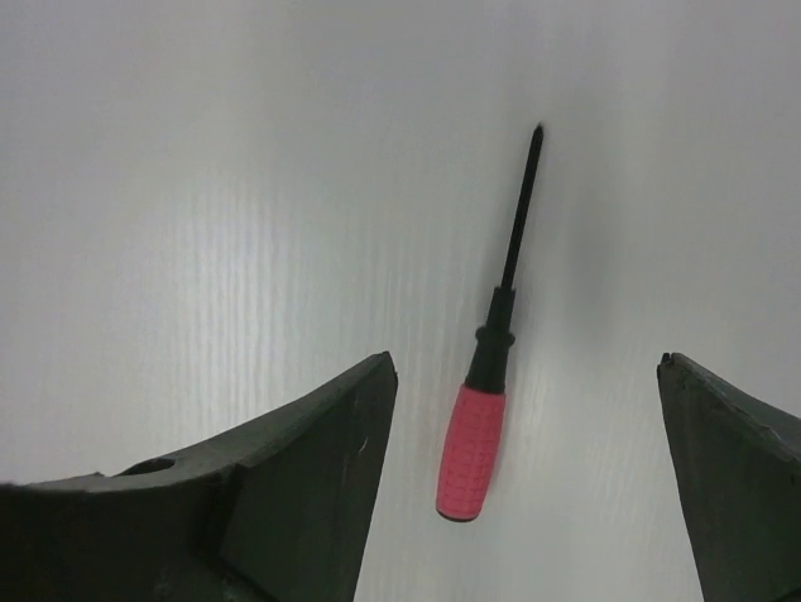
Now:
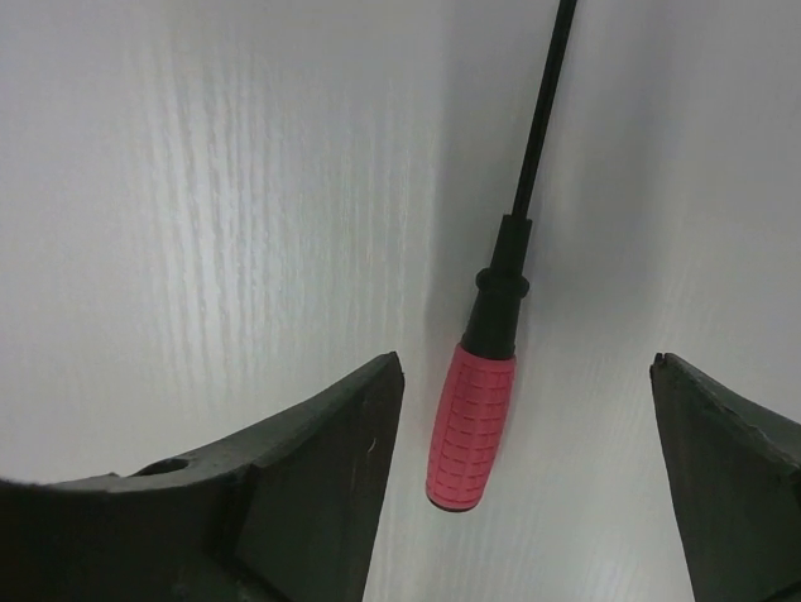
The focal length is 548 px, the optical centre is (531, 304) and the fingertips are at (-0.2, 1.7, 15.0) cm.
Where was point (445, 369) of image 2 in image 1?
[452, 407]
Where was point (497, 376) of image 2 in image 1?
[492, 406]
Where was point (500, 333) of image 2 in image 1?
[493, 373]
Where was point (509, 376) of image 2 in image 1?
[502, 407]
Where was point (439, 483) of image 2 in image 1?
[446, 496]
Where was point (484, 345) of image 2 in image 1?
[481, 383]
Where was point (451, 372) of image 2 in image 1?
[456, 407]
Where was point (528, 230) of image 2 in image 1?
[513, 298]
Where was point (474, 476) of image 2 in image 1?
[475, 488]
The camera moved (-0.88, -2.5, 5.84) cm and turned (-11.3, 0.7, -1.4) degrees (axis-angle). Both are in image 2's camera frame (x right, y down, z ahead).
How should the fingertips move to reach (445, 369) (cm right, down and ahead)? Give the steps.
In image 1: (452, 407)
Lens distortion: small
With the camera's turn undone = (452, 407) rotated by (11.3, -0.7, 1.4) degrees = (445, 296)
Disparity in y = 296 − 369 = -73 px
Pixels from centre = 296 − 304 = -8 px
Depth = (focal length × move down − pixels from centre × move ahead) / disparity = (548 × (-2.5) − (-8) × 5.84) / (-73) = (-1370 − (-46.72)) / (-73) = -1323.28 / (-73) = 18.1 cm
Right of the camera = (x − centre x) × depth / focal length = (445 − 531) × 18.1 / 548 = -2.8 cm
Down from the camera = (y − centre y) × depth / focal length = (369 − 304) × 18.1 / 548 = 2.1 cm
From the fingertips = (right, down, depth) − fingertips = (-2.8, 2.1, 18.1) − (-0.2, 1.7, 15.0) = (-2.6, 0.4, 3.1) cm
If I closed now, would that point be between the fingertips? no
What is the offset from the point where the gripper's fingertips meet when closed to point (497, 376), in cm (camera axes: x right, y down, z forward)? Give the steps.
In image 1: (492, 406)
Lens distortion: small
With the camera's turn undone = (492, 406) rotated by (11.3, -0.7, 1.4) degrees = (485, 296)
Disparity in y = 296 − 376 = -80 px
Pixels from centre = 296 − 304 = -8 px
Depth = (focal length × move down − pixels from centre × move ahead) / disparity = (548 × (-2.5) − (-8) × 5.84) / (-80) = (-1370 − (-46.72)) / (-80) = -1323.28 / (-80) = 16.5 cm
Right of the camera = (x − centre x) × depth / focal length = (497 − 531) × 16.5 / 548 = -1.0 cm
Down from the camera = (y − centre y) × depth / focal length = (376 − 304) × 16.5 / 548 = 2.2 cm
From the fingertips = (right, down, depth) − fingertips = (-1.0, 2.2, 16.5) − (-0.2, 1.7, 15.0) = (-0.8, 0.5, 1.5) cm
If I closed now, would that point be between the fingertips? maybe
